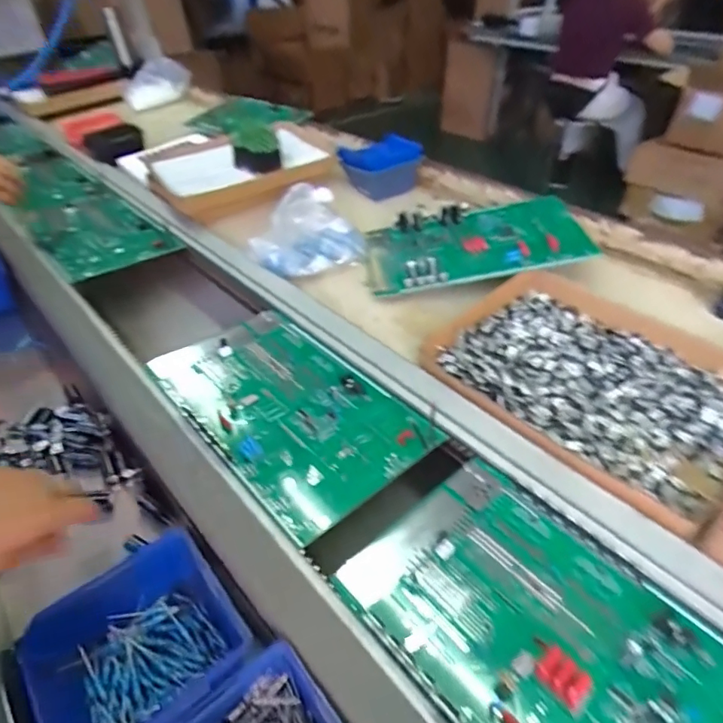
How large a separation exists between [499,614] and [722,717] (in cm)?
14.5

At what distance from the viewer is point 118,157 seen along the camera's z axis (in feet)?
4.328

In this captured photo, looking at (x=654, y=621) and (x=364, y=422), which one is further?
(x=364, y=422)

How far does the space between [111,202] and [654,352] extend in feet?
3.354

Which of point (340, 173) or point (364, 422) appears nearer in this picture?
point (364, 422)

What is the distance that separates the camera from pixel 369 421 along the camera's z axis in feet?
1.700

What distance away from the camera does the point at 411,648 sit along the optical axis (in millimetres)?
347

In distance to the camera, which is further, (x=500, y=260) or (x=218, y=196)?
(x=218, y=196)

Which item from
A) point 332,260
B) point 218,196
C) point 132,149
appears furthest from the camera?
point 132,149

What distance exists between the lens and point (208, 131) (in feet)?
4.640

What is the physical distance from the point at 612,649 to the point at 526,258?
1.612 ft

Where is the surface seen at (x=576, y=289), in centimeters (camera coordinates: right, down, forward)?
(28.7, -9.6, 65.8)

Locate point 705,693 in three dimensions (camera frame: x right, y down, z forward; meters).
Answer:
(0.230, 0.222, 0.330)

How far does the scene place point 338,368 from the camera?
1.929 feet

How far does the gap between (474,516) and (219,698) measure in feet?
0.767

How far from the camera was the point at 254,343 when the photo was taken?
63.4 cm

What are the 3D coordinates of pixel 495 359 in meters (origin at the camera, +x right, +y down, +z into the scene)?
(0.159, -0.002, 0.583)

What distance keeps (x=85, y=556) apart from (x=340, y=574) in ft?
0.857

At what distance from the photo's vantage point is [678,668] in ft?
1.116

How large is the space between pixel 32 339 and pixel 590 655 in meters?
0.809

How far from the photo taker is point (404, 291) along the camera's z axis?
27.42 inches

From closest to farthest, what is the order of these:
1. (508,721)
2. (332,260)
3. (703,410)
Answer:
(508,721) < (703,410) < (332,260)

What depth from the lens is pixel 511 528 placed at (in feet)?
1.375
